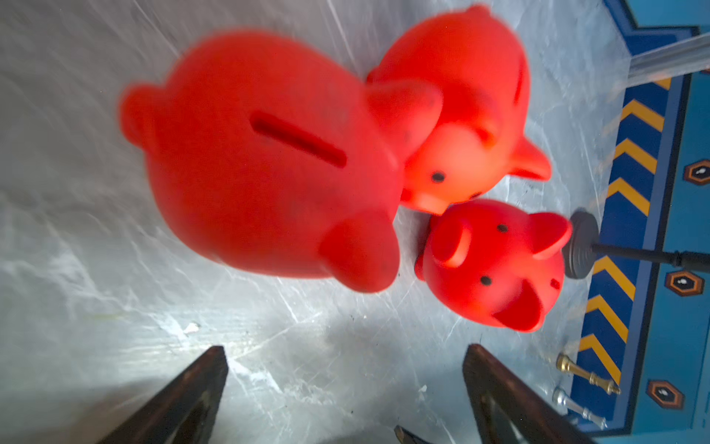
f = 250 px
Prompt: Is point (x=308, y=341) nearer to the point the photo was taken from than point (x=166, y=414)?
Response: Nope

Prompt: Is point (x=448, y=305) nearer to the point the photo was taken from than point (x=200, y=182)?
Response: Nope

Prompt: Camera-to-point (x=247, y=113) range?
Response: About 76 millimetres

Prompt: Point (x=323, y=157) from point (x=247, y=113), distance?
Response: About 26 millimetres

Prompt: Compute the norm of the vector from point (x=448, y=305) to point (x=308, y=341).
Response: About 122 millimetres

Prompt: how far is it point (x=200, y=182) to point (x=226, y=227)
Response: About 15 millimetres

